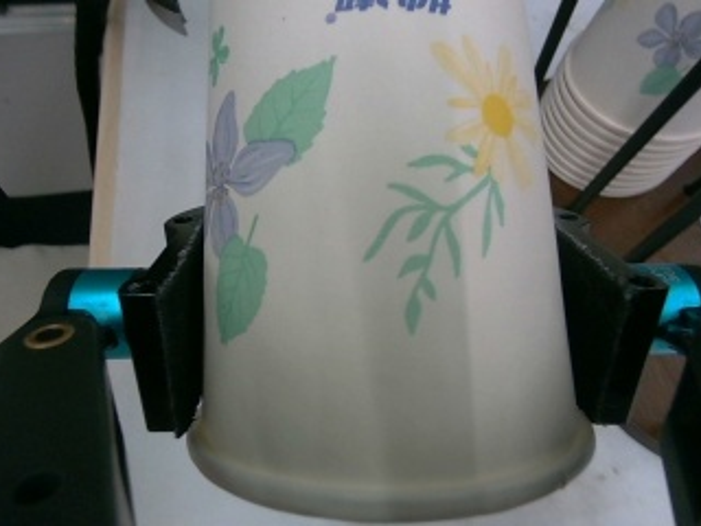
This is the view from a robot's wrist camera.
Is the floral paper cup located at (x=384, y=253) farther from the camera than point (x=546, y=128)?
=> no
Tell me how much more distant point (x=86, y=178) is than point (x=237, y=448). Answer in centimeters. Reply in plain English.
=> Point (x=86, y=178) is 97.1 centimeters farther back.
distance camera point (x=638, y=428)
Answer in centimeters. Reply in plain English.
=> About 19.3 centimeters.
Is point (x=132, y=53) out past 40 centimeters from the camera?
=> no
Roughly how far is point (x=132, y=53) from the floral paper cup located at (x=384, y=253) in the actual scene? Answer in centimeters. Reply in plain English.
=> Roughly 29.8 centimeters in a straight line.
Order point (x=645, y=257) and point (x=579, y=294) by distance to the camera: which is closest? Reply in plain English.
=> Point (x=579, y=294), it seems.
